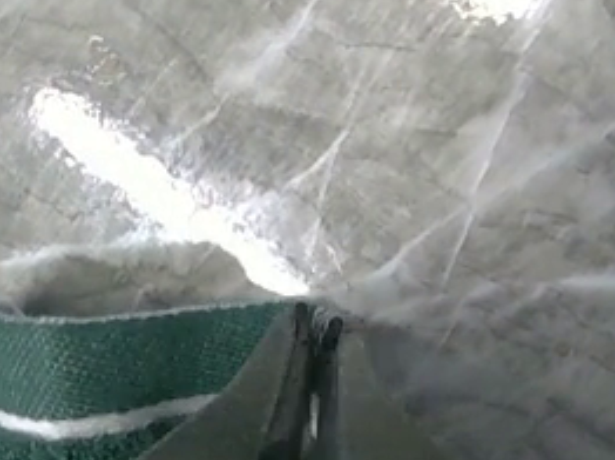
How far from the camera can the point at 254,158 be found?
0.499 feet

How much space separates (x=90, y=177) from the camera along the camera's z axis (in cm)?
16.1

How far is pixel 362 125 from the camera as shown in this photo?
0.146 m

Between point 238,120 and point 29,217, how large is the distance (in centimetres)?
4.3

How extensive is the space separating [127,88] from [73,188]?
2.1cm

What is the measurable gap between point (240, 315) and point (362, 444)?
0.065 meters

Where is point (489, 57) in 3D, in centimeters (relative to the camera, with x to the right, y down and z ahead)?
(2.8, -2.6, 13.9)

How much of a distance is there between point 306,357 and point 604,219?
0.166 feet

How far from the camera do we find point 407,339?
0.150 metres

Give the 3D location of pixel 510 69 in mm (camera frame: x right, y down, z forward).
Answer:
(31, -24, 138)

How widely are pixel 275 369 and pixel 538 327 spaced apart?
48 millimetres

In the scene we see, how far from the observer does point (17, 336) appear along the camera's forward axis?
15.3 centimetres

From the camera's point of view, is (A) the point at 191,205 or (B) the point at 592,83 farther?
(A) the point at 191,205

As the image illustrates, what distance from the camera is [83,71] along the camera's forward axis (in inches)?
6.21

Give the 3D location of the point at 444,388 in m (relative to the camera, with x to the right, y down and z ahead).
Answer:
(0.023, 0.026, 0.150)

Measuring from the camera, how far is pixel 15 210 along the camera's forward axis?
6.54 inches

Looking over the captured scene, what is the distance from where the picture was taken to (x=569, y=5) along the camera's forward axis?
0.135 m

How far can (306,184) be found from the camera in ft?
0.494

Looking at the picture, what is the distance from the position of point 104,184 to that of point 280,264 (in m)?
0.034
